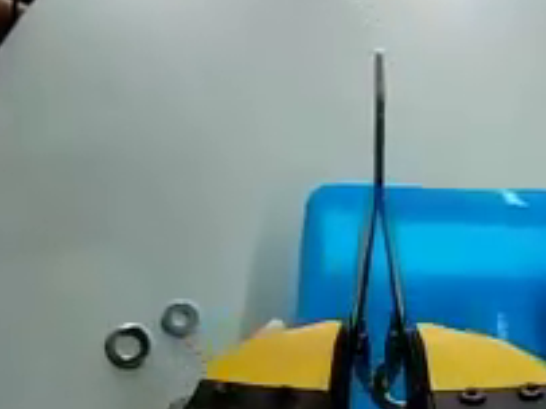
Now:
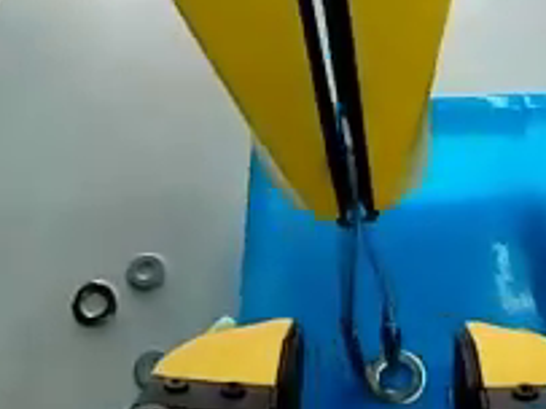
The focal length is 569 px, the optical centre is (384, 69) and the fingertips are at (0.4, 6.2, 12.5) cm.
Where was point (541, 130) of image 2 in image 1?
out of view
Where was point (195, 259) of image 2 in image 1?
[229, 308]
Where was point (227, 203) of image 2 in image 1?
[270, 246]
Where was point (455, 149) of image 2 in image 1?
[475, 236]
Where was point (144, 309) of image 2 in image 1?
[178, 356]
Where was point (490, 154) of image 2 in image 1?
[508, 242]
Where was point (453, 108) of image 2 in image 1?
[483, 201]
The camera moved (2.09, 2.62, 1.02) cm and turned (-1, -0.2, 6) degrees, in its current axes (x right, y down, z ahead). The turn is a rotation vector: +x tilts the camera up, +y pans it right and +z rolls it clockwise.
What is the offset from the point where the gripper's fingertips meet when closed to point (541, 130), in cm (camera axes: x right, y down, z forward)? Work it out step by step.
Match in image 1: out of view, so can't triangulate
Depth by eye ≈ 20.4 cm
Right of the camera ≈ 5.8 cm
Down from the camera ≈ 2.2 cm
From the fingertips = (right, down, depth) − fingertips = (5.8, 2.2, 20.4) − (0.4, 6.2, 12.5) = (5.4, -4.0, 7.9) cm
Is that point where the fingertips would close? no
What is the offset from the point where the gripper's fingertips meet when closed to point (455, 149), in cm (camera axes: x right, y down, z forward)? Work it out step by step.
Match in image 1: (475, 236)
Lens distortion: too large to triangulate
Depth by eye ≈ 20.6 cm
Right of the camera = (x − centre x) × depth ÷ focal length = (455 − 384) × 20.6 ÷ 569 = 2.6 cm
Down from the camera = (y − centre y) × depth ÷ focal length = (149 − 69) × 20.6 ÷ 569 = 2.9 cm
From the fingertips = (right, down, depth) − fingertips = (2.6, 2.9, 20.6) − (0.4, 6.2, 12.5) = (2.2, -3.3, 8.1) cm
Is that point where the fingertips would close? no
